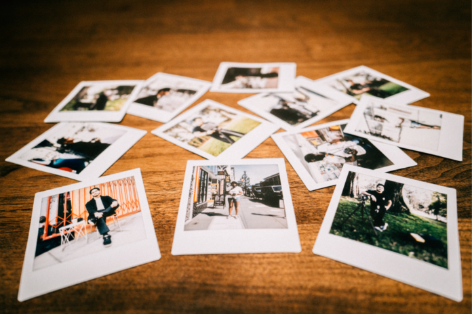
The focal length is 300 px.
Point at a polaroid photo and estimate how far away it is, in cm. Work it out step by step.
Location: (394, 230)
Endpoints: (331, 199), (459, 261)
Size in the image = √((459 - 331)² + (261 - 199)²) = 142 px
Real size ≈ 7.4 cm
Distance = focal length · real size / size in the image = 300 · 7.4 / 142 = 15.6 cm
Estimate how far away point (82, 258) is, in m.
0.15
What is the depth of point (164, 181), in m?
0.19
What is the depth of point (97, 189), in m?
0.18
